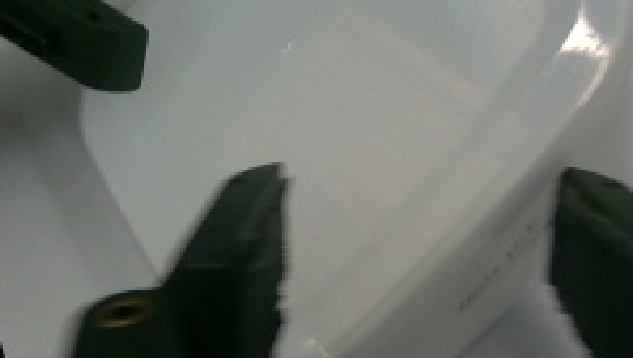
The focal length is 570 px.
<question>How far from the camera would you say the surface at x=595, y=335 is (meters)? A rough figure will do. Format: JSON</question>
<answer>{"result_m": 0.08}</answer>
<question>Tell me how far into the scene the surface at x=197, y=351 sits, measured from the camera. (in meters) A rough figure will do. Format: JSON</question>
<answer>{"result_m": 0.07}</answer>
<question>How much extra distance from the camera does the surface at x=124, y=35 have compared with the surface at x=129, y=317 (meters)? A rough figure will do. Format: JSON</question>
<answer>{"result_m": 0.07}</answer>
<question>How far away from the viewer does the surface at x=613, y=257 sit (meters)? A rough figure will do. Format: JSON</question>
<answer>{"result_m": 0.07}</answer>
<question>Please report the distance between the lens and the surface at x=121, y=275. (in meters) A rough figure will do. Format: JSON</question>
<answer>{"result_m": 0.22}</answer>
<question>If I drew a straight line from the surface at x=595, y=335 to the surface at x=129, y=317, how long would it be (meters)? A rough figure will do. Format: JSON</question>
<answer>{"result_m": 0.06}</answer>
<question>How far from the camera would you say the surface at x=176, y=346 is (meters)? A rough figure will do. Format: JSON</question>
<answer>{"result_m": 0.06}</answer>
